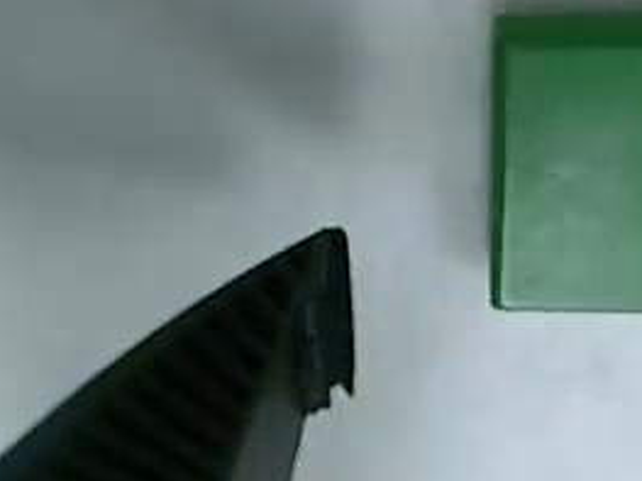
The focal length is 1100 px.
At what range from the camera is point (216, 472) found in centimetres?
9.5

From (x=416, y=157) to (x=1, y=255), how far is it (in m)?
0.053

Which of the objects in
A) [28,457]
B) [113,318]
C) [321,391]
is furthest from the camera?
[113,318]

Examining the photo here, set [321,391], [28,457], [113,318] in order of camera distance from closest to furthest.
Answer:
[28,457], [321,391], [113,318]

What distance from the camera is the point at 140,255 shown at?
0.138 meters

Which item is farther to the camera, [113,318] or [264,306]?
[113,318]

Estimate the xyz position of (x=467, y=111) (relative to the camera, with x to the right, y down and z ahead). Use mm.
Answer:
(17, -15, 125)

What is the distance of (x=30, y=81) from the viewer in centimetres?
12.7

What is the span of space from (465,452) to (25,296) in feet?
0.199

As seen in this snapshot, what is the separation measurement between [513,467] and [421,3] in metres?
0.067

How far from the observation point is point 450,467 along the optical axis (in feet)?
0.498

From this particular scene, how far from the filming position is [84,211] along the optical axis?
0.136m

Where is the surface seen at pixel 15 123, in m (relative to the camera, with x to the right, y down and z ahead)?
(-0.035, -0.014, 0.130)

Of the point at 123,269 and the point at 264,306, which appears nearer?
the point at 264,306

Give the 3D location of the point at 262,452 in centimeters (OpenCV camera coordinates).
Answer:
(-0.5, 2.0, 10.5)

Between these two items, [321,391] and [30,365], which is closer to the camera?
[321,391]

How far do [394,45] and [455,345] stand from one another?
4.2 centimetres

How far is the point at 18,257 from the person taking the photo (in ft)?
0.458

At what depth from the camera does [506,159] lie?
118mm

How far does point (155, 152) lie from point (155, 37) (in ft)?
0.047

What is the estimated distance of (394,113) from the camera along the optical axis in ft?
0.413

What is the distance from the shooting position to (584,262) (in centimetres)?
12.3

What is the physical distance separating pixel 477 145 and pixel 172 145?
1.41 inches
